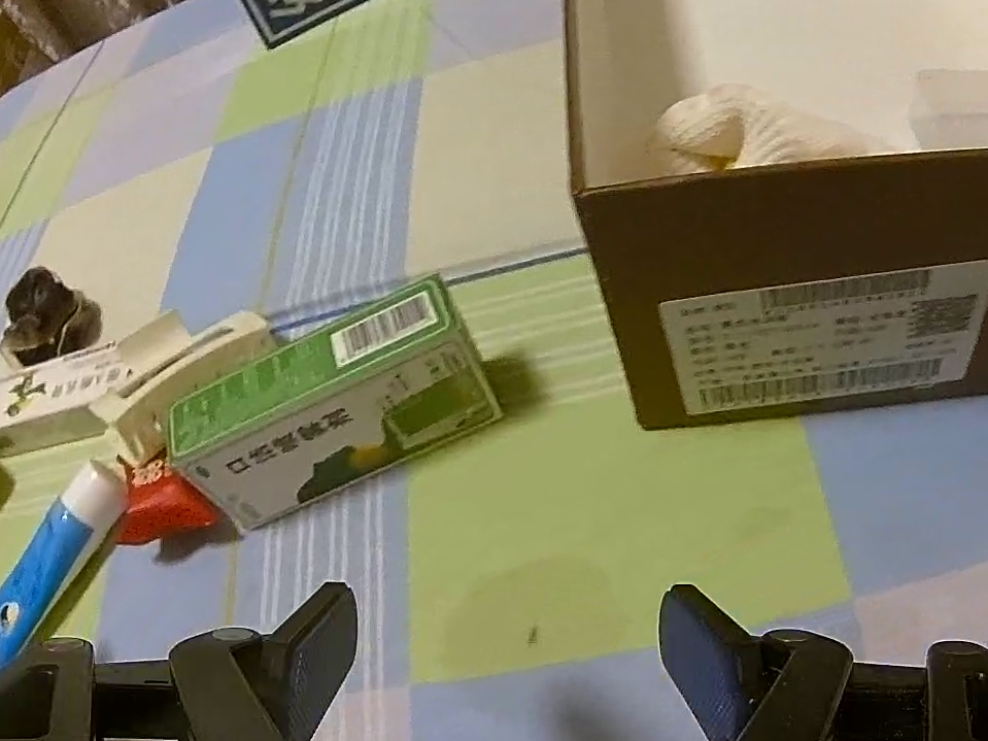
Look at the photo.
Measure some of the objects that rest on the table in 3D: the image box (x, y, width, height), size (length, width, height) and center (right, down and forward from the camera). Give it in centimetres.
green medicine box: [169, 276, 333, 253], [11.2, 3.2, 5.3], [-5.7, 1.7, 28.1] cm

